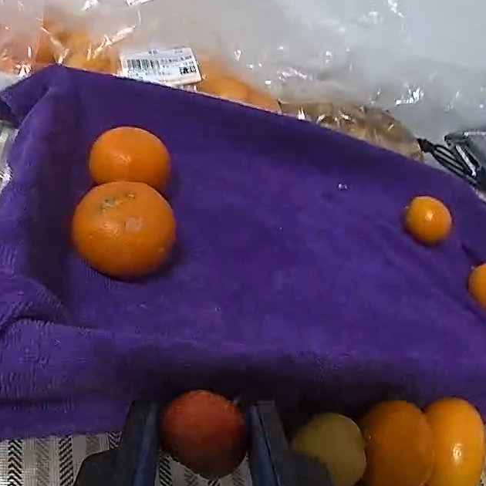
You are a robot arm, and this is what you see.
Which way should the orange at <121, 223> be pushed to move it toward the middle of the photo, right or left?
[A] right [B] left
A
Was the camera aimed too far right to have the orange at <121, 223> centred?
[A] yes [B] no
A
